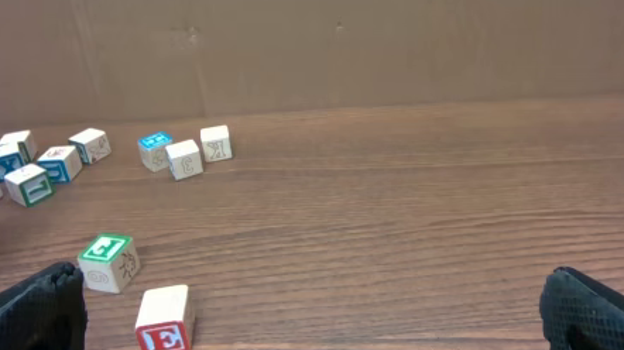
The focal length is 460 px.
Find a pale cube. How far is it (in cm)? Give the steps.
Position in the image: (184, 160)
Opposite edges: (179, 142), (190, 176)
Size in pixels = √((190 − 179)² + (176 − 142)²) = 36 px
Real size ≈ 3.8 cm
Distance = focal length × real size ÷ size in pixels = 460 × 3.8 ÷ 36 = 48.6 cm
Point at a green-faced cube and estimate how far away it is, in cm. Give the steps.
Position in the image: (109, 257)
Opposite edges: (90, 243), (129, 282)
Size in pixels = √((129 − 90)² + (282 − 243)²) = 55 px
Real size ≈ 4.3 cm
Distance = focal length × real size ÷ size in pixels = 460 × 4.3 ÷ 55 = 36.0 cm
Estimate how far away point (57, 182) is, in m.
0.495
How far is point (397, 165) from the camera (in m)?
0.489
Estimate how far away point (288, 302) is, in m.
0.331
